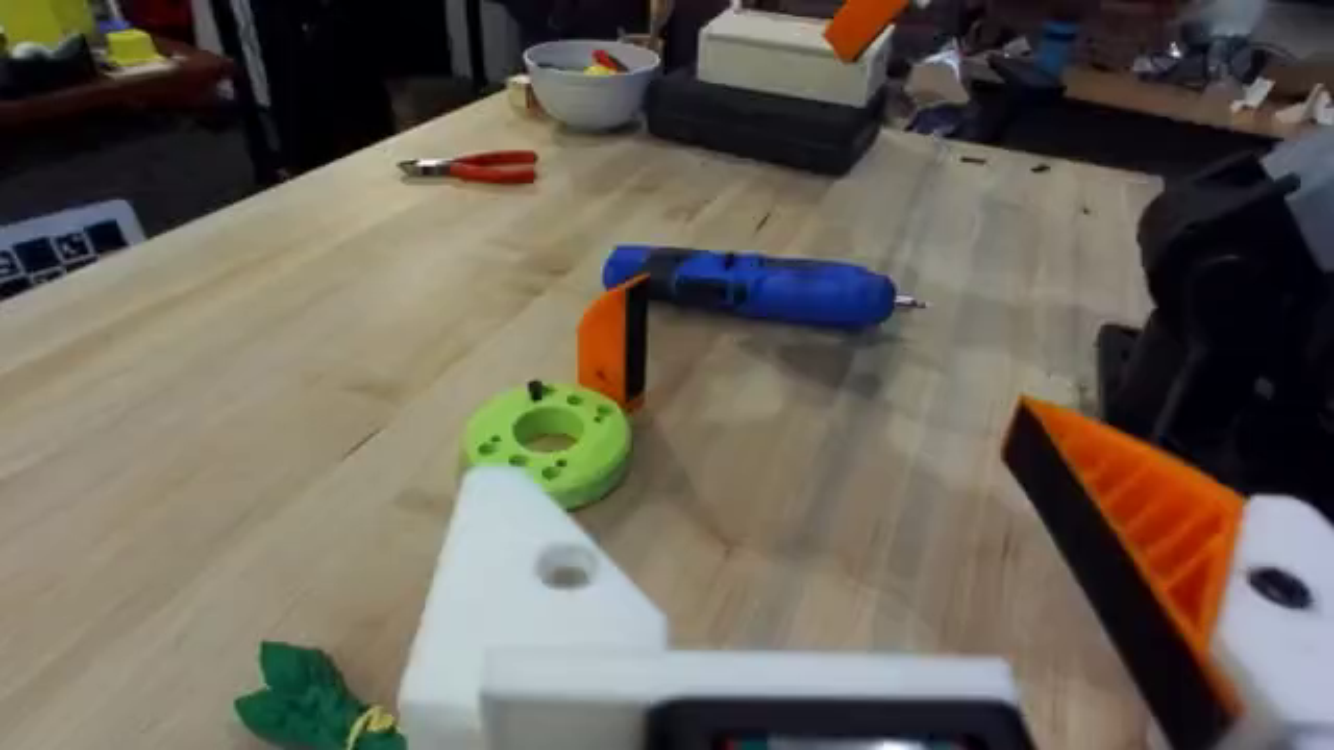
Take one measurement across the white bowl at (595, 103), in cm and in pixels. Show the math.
True size: about 12.4 cm
Edge pixels: (532, 85), (647, 85)
Apparent size = 647 - 532 = 115 px
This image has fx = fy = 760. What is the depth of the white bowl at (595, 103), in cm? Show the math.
Distance from the camera = focal length * true size / apparent size = 760 * 12.4 / 115 = 81.9 cm
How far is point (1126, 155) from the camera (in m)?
1.349
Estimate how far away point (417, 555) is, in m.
0.362
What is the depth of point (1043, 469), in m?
0.178
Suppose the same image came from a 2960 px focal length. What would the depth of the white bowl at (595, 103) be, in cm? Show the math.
Distance from the camera = focal length * true size / apparent size = 2960 * 12.4 / 115 = 319.2 cm
